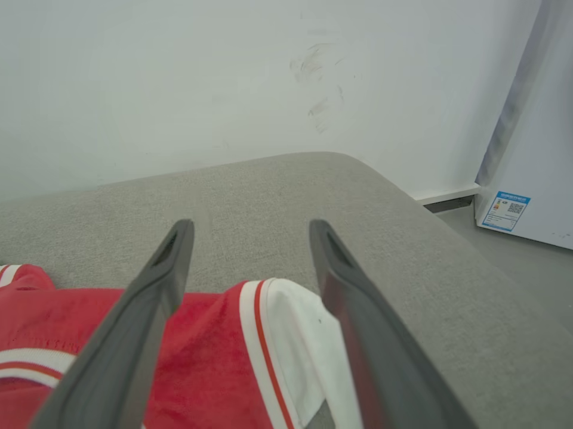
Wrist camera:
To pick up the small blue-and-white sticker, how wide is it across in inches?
3.2 inches.

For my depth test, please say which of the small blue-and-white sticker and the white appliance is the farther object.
The small blue-and-white sticker.

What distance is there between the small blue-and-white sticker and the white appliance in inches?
7.2 inches.

